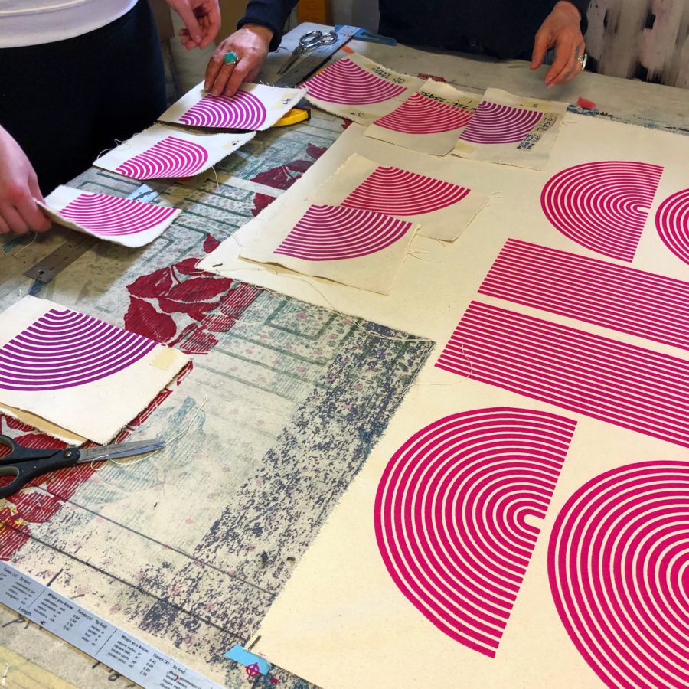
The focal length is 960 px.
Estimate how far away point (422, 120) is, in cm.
140.5
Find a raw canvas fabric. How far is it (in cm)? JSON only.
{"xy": [402, 196], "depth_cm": 125.7}
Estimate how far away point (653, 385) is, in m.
1.021
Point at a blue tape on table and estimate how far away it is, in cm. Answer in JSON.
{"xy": [248, 658], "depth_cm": 84.1}
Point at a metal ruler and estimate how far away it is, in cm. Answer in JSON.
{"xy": [76, 246], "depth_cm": 118.2}
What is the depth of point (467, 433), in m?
0.976
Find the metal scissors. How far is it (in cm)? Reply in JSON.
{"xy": [308, 46], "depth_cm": 160.4}
